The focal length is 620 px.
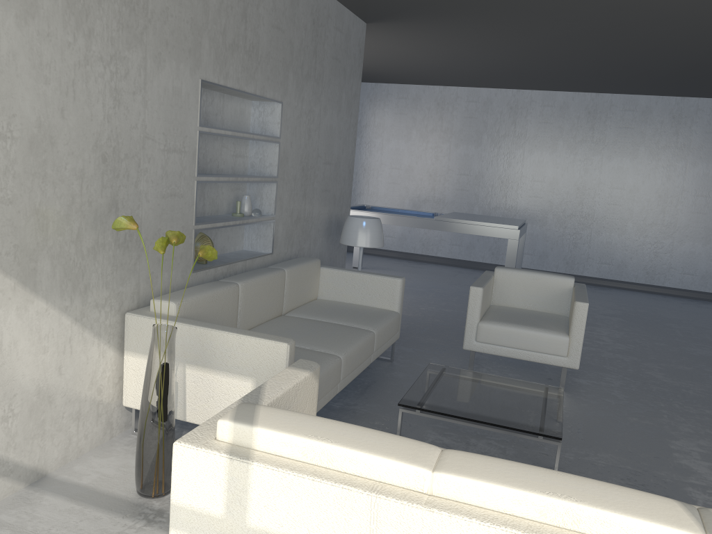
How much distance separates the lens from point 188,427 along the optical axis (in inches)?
118

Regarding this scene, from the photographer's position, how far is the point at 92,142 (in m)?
2.45

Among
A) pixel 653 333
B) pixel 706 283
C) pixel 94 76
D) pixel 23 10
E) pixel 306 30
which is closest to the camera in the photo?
pixel 23 10

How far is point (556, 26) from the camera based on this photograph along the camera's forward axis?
475 cm

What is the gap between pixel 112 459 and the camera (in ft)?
8.60

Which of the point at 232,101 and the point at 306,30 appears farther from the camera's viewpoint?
the point at 306,30

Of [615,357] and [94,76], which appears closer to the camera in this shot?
[94,76]

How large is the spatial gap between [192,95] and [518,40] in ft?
11.1

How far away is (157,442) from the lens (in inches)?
90.9

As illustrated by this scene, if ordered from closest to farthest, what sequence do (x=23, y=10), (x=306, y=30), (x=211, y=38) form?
(x=23, y=10)
(x=211, y=38)
(x=306, y=30)

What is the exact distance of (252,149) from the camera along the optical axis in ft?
13.3

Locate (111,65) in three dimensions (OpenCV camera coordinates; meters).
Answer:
(-0.98, -0.81, 2.48)

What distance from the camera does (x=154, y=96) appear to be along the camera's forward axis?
9.06 feet

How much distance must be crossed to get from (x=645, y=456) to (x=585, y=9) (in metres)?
2.93

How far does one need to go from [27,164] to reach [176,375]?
105cm

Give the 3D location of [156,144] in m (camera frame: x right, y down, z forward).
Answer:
(-0.91, -0.56, 2.82)

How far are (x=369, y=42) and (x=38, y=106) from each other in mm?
4350

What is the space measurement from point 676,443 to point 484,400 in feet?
3.63

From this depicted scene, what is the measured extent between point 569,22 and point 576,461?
324 centimetres

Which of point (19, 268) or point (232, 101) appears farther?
point (232, 101)

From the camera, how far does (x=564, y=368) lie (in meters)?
3.97

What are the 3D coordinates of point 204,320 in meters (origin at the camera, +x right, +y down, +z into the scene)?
(-0.73, 0.26, 2.96)

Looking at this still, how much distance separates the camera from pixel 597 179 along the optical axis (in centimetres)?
810
